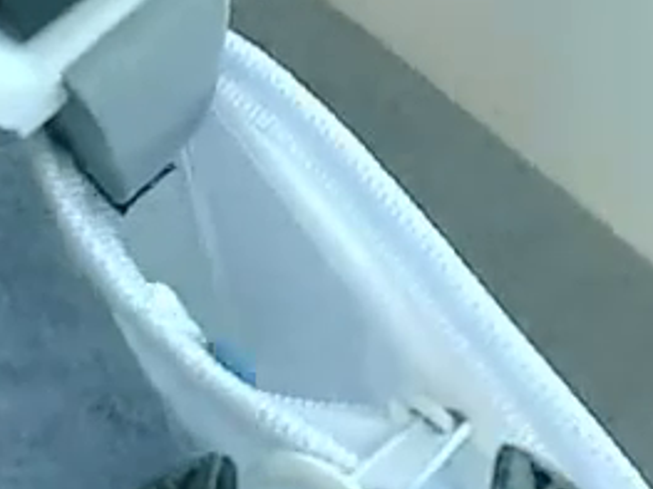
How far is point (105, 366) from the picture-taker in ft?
1.227

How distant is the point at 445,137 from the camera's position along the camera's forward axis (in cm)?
58.2

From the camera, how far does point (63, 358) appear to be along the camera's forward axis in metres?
0.371

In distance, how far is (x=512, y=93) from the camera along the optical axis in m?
0.610

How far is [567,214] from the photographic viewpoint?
1.828 feet

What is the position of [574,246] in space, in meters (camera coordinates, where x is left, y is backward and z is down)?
(-0.118, -0.534, 0.001)

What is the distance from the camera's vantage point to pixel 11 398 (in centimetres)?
35.1

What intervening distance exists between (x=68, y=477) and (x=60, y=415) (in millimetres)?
25

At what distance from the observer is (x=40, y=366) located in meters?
0.366

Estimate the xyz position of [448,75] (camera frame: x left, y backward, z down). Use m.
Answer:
(-0.070, -0.642, -0.096)

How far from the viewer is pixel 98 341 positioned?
0.383 metres

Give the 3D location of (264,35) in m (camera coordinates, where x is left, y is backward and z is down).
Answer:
(0.034, -0.614, -0.114)

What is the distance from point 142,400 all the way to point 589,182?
301 mm

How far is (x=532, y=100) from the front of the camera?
601 mm

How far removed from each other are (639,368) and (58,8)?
0.393 m

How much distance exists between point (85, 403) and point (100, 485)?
0.111 ft
